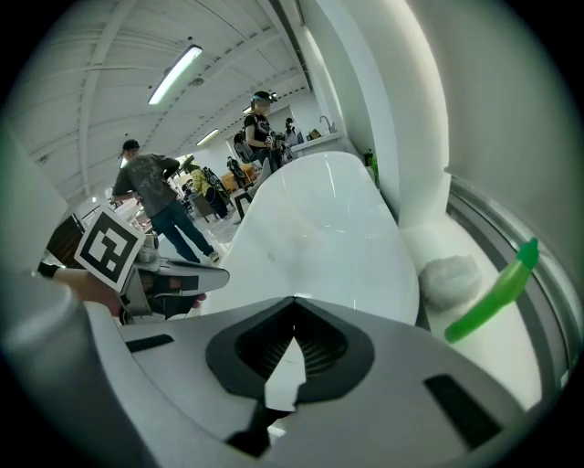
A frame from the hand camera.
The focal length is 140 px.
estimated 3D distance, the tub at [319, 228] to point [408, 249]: 31.7 inches
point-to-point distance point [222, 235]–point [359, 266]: 83.7 inches
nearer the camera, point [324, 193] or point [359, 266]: Point [359, 266]
